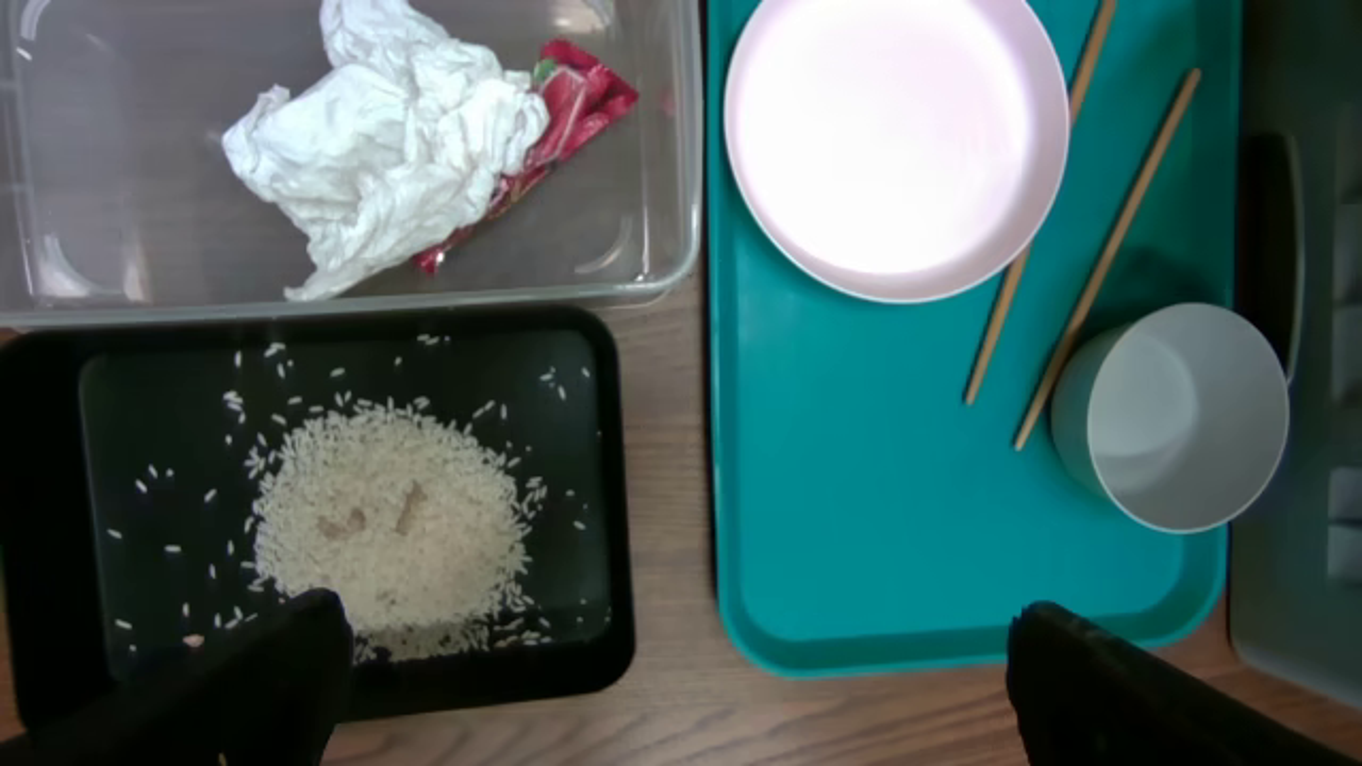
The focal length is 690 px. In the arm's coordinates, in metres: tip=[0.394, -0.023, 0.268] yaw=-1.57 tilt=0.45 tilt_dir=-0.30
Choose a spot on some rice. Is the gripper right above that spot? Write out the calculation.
Rice: at (390, 528)
Going straight down, the gripper lands at: (607, 433)
Offset right in the picture ≈ -0.110 m
Offset up in the picture ≈ -0.049 m
Picture right, in the arm's axes = (cos(yaw), sin(yaw)) = (cos(-1.57), sin(-1.57)) = (0.001, -1.000)
Picture up, in the arm's axes = (-sin(yaw), cos(yaw)) = (1.000, 0.001)
Move = offset right · picture right + offset up · picture up = -0.110 · (0.001, -1.000) + (-0.049) · (1.000, 0.001) = (-0.049, 0.110) m
Target = tip + move = (0.394, -0.023) + (-0.049, 0.110) = (0.345, 0.087) m
Length of the move = √((-0.049)² + 0.110²) = 0.120 m
Lined up (within 0.02 m)? 0.120 ≥ 0.02, so no
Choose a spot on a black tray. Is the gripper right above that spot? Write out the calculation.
Black tray: at (111, 392)
Going straight down, the gripper lands at: (607, 433)
Offset right in the picture ≈ -0.239 m
Offset up in the picture ≈ 0.020 m
Picture right, in the arm's axes = (cos(yaw), sin(yaw)) = (cos(-1.57), sin(-1.57)) = (0.001, -1.000)
Picture up, in the arm's axes = (-sin(yaw), cos(yaw)) = (1.000, 0.001)
Move = offset right · picture right + offset up · picture up = -0.239 · (0.001, -1.000) + 0.020 · (1.000, 0.001) = (0.020, 0.239) m
Target = tip + move = (0.394, -0.023) + (0.020, 0.239) = (0.414, 0.216) m
Length of the move = √(0.020² + 0.239²) = 0.240 m
Lined up (within 0.02 m)? 0.240 ≥ 0.02, so no
